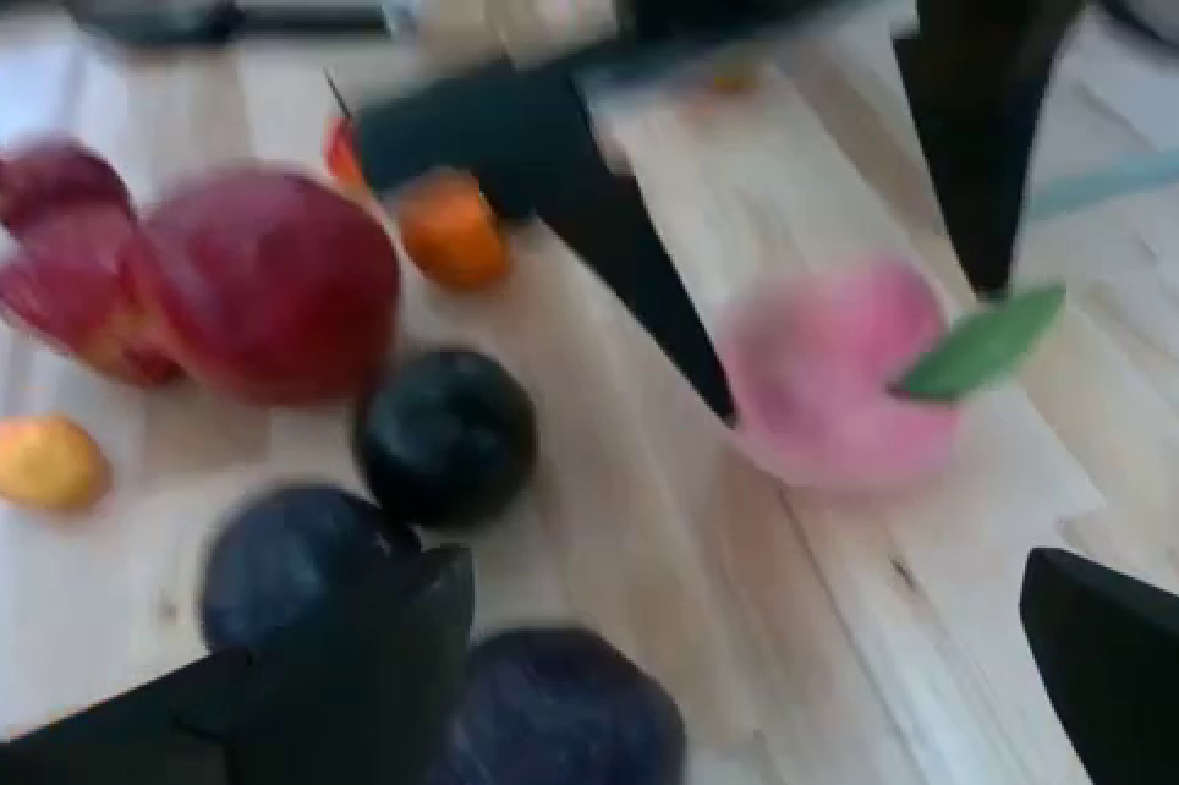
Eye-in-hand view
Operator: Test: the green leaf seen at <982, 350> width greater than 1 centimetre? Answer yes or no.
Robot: yes
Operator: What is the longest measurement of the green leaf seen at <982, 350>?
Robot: approx. 4.7 centimetres
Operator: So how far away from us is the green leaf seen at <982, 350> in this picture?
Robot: approx. 21.7 centimetres
